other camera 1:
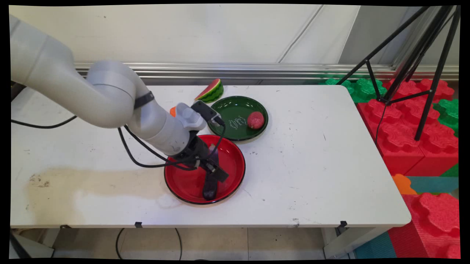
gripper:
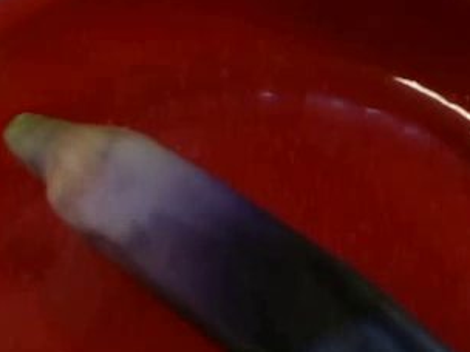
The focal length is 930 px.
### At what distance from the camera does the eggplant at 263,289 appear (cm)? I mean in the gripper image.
21.5 centimetres

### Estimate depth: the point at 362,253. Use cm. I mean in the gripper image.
24.5 centimetres

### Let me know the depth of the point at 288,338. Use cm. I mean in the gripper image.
21.2 centimetres

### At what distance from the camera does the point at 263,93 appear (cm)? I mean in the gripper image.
25.1 centimetres

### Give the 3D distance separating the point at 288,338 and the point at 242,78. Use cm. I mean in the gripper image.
7.5 centimetres

